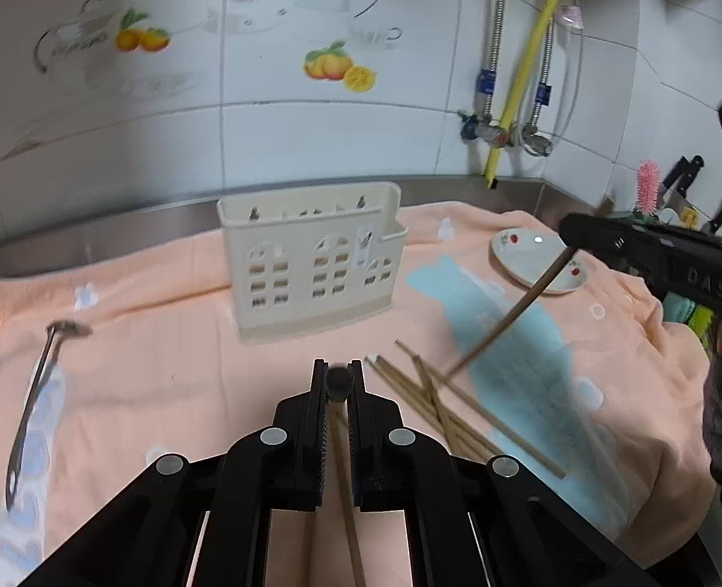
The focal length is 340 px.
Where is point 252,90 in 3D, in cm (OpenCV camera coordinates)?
(-12.3, -23.7, 32.7)

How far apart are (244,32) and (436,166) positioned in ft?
1.18

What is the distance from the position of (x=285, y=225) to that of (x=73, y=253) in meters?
0.29

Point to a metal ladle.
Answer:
[35,397]

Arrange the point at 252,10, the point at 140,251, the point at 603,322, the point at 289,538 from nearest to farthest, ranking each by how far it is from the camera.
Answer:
the point at 289,538, the point at 252,10, the point at 140,251, the point at 603,322

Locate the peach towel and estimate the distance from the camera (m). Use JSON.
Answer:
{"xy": [160, 336], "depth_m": 0.325}

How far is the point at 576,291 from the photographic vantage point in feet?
1.59

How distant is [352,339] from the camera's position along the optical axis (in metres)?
0.37

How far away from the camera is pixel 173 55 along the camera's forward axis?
0.838ft

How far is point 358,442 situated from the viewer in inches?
3.09

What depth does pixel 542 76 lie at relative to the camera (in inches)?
17.34

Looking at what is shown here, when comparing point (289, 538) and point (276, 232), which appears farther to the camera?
point (276, 232)

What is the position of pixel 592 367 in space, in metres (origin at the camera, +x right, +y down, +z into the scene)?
(0.312, 0.100, 0.365)

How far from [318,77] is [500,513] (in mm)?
437

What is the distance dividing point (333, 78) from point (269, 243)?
244mm

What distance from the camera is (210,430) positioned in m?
0.26

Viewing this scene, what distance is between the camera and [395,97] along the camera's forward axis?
411 millimetres

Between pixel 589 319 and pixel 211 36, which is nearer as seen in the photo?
pixel 211 36

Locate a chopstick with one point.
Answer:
(346, 505)

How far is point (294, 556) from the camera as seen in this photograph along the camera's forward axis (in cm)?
18.5

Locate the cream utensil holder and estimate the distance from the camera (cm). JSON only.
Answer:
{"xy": [312, 265], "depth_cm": 31.8}
